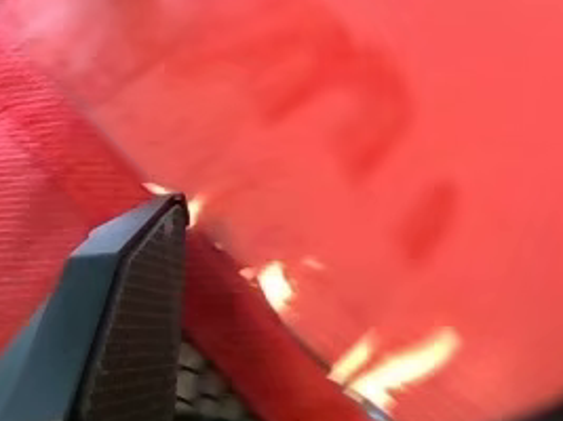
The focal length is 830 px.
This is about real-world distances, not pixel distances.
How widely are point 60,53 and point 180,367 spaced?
0.236 ft

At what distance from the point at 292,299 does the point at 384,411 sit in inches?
0.97

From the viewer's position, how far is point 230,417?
0.131 meters

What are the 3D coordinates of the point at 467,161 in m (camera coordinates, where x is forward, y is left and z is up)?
(0.143, -0.033, 0.009)

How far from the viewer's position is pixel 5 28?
177mm

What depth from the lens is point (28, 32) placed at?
0.577ft

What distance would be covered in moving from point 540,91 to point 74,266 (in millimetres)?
86

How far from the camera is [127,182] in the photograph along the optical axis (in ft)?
0.490

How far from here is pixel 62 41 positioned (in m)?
0.174

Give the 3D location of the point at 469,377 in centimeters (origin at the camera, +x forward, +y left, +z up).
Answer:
(13.1, -3.0, -2.7)

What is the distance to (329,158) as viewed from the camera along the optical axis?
150 mm

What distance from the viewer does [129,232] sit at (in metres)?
0.111

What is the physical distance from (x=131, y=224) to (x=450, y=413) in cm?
5.7

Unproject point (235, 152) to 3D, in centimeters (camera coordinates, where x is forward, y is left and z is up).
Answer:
(15.5, 0.8, 1.1)

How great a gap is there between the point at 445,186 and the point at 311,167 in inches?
0.97

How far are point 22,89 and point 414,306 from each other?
0.274ft

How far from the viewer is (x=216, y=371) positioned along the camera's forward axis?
13.6 cm

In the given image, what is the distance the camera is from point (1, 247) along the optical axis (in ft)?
0.504
